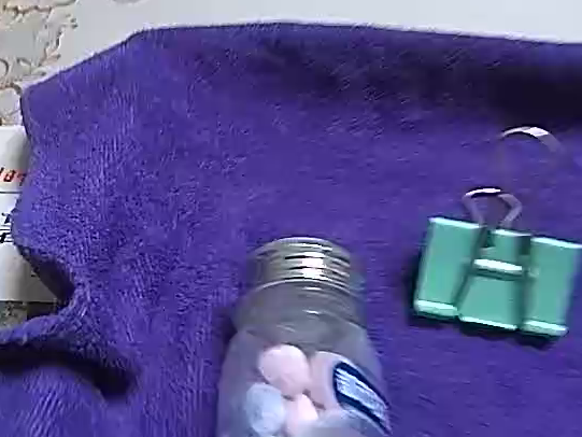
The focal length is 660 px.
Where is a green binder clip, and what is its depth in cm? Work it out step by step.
Location: (483, 275)
Opposite edges: (425, 245), (576, 275)
Apparent size = sqrt((576 - 425)^2 + (275 - 245)^2) = 154 px
Physical size: about 4.2 cm
Distance = focal length * physical size / apparent size = 660 * 4.2 / 154 = 18.0 cm
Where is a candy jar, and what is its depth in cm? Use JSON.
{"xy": [303, 421], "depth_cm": 12.1}
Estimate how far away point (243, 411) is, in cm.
12.4
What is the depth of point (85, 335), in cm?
12.6
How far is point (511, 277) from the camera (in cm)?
17.2
